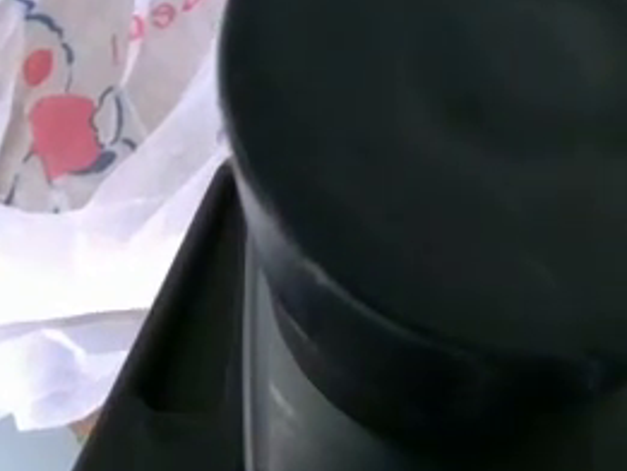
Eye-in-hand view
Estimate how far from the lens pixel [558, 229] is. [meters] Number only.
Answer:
0.045
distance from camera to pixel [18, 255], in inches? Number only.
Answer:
9.9
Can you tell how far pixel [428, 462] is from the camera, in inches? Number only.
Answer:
2.5
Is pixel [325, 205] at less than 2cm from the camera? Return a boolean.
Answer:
false
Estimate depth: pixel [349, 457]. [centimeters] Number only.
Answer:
6.6
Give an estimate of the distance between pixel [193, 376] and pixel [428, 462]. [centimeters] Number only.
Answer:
3.0
